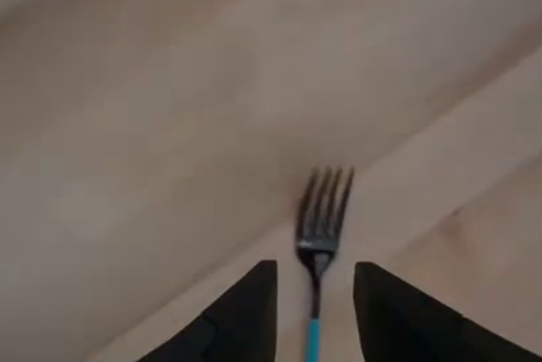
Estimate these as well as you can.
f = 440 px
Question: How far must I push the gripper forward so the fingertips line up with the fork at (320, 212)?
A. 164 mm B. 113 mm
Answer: B. 113 mm

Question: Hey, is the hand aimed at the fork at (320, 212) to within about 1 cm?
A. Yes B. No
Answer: B. No

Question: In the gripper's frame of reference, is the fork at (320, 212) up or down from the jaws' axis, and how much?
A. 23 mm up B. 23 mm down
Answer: B. 23 mm down

